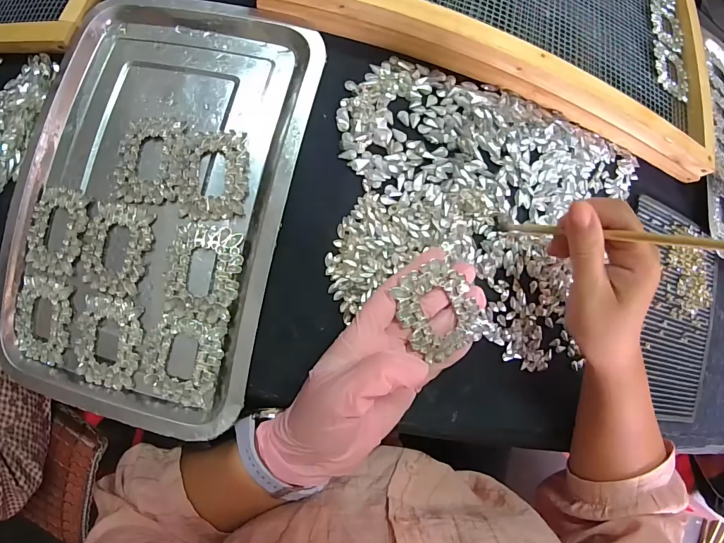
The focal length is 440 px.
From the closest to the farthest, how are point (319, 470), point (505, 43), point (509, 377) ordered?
point (319, 470) → point (505, 43) → point (509, 377)

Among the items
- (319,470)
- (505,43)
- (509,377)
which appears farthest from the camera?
(509,377)

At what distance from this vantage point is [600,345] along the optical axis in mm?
228

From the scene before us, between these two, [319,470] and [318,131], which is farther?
[318,131]

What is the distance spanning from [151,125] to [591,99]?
331mm

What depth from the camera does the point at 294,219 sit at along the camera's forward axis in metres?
0.286

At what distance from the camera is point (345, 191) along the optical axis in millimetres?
293

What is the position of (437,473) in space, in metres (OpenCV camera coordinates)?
(0.063, 0.173, 0.340)

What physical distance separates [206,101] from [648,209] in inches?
15.10

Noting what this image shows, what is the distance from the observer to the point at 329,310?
0.288m

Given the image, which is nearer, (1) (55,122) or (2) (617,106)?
(1) (55,122)

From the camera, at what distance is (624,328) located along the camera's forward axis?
22.1 centimetres

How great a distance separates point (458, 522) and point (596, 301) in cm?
18.2

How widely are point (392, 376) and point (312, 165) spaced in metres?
0.153

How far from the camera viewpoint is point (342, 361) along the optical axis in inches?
9.25

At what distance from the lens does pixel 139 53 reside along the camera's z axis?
0.268 meters

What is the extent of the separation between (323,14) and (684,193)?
379mm

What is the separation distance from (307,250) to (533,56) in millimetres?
217

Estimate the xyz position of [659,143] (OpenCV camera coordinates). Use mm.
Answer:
(260, -115, 304)

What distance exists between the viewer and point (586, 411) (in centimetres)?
27.0

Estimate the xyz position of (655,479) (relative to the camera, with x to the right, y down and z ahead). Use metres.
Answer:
(0.228, 0.163, 0.254)

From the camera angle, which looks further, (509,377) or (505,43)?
(509,377)

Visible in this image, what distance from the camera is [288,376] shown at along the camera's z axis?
28.2cm
